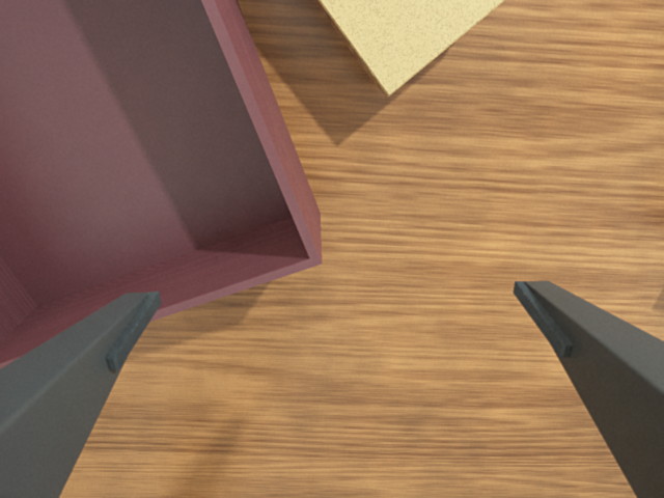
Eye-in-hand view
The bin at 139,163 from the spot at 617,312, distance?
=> Estimated: 32.6 centimetres.
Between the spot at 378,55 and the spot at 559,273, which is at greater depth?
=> The spot at 559,273 sits farther back.
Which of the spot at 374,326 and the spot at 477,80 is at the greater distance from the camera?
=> That would be the spot at 374,326.
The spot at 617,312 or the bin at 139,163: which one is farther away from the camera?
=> My answer is the spot at 617,312.
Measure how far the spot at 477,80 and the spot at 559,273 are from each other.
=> Looks like 14.0 centimetres.
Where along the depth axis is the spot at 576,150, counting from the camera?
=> Roughly 27.0 centimetres from the viewpoint.
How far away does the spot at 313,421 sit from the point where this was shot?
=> Around 35.0 centimetres.
